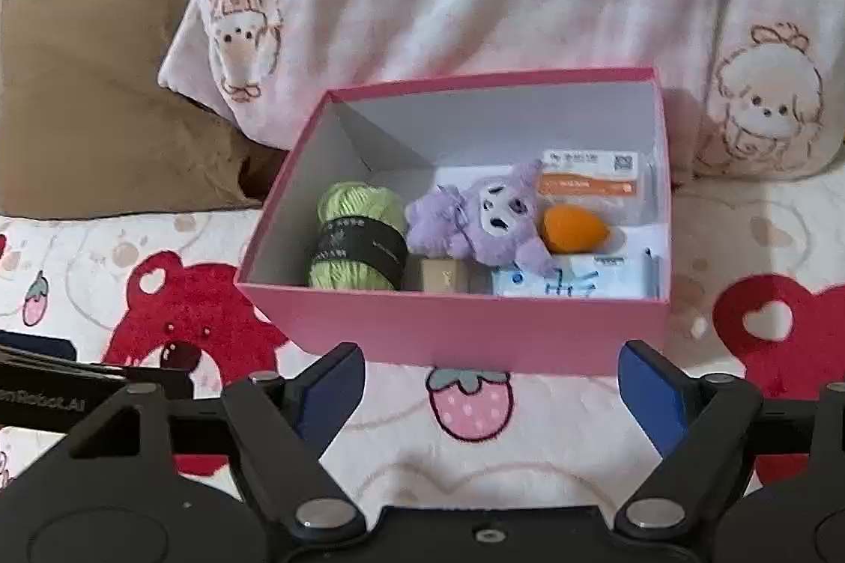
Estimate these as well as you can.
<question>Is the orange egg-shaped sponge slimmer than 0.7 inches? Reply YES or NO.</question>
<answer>NO</answer>
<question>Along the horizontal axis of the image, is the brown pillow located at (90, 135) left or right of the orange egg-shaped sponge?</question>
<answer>left</answer>
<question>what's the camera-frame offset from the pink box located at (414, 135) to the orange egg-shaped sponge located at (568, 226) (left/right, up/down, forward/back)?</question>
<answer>5.0 inches to the right; 3.2 inches down; 3.0 inches back</answer>
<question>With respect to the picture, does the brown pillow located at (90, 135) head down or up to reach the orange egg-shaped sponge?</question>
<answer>down</answer>
